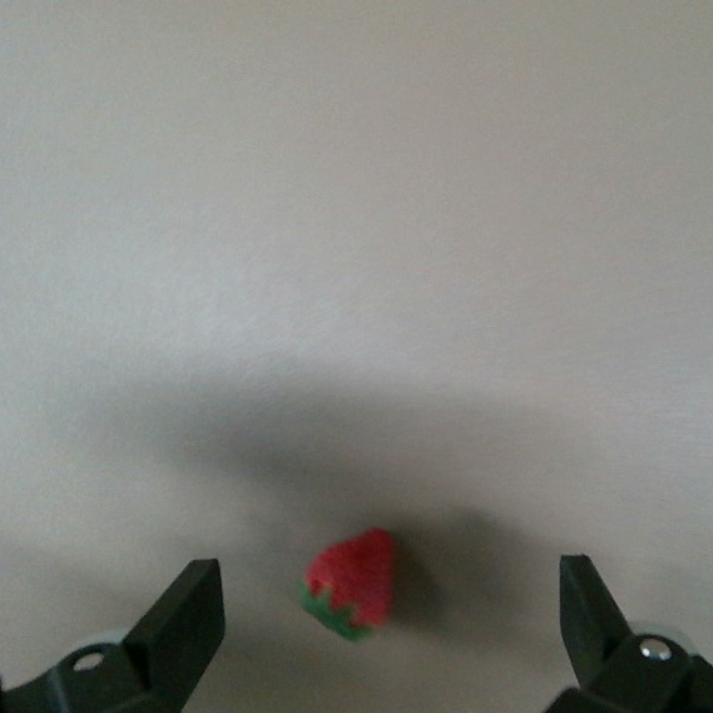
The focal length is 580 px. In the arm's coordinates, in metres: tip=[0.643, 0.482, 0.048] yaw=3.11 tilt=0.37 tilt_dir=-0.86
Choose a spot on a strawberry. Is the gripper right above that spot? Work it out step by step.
Strawberry: pixel (348, 580)
Going straight down, the gripper lands at: (429, 544)
Error right in the image ~ -0.024 m
Error up in the image ~ -0.010 m
Image right, in the arm's axes = (cos(yaw), sin(yaw)) = (cos(3.11), sin(3.11)) = (-1.000, 0.032)
Image up, in the arm's axes = (-sin(yaw), cos(yaw)) = (-0.032, -1.000)
Move = error right * image right + error up * image up = -0.024 * (-1.000, 0.032) + (-0.010) * (-0.032, -1.000) = (0.024, 0.009) m
Goal = tip + move = (0.643, 0.482) + (0.024, 0.009) = (0.667, 0.491) m
Length of the move = sqrt(0.024**2 + 0.009**2) = 0.026 m
Lined up (within 0.02 m)? 0.026 >= 0.02, so no
